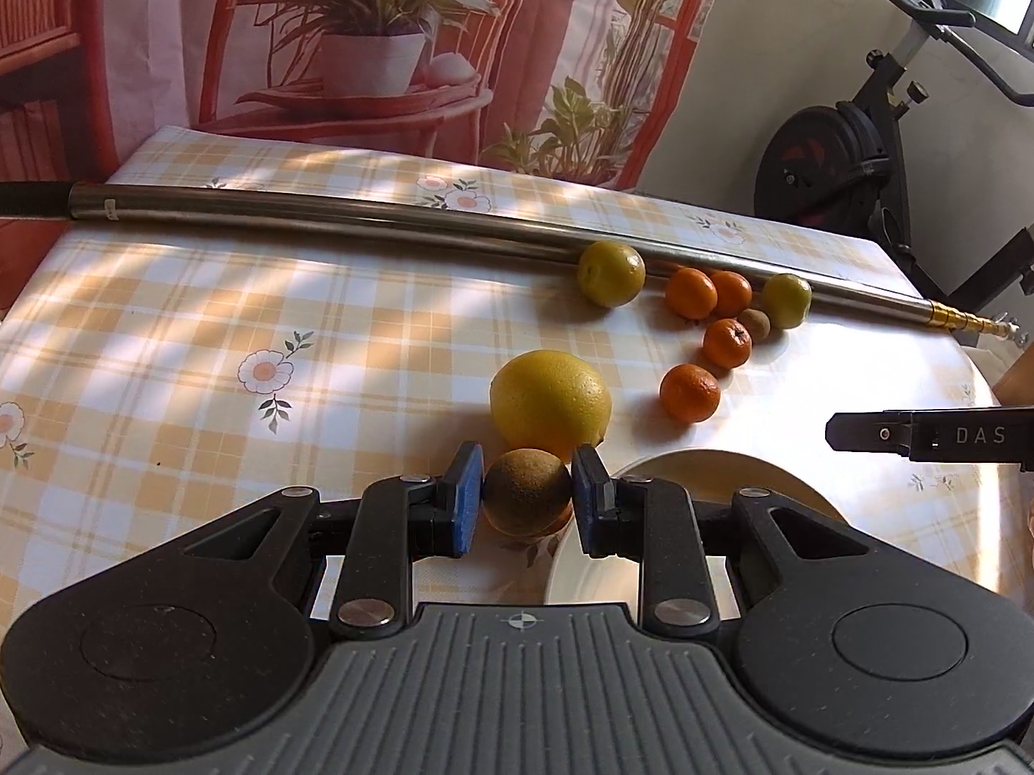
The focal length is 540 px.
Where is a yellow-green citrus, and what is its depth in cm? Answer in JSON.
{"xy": [611, 273], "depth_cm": 35.7}
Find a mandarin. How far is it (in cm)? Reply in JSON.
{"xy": [690, 393], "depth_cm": 30.3}
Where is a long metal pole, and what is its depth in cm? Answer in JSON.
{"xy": [319, 216], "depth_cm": 34.8}
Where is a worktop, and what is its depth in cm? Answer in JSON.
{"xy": [175, 359], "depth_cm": 25.6}
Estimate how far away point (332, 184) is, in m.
0.416
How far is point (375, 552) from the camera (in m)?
0.075
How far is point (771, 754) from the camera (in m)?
0.035
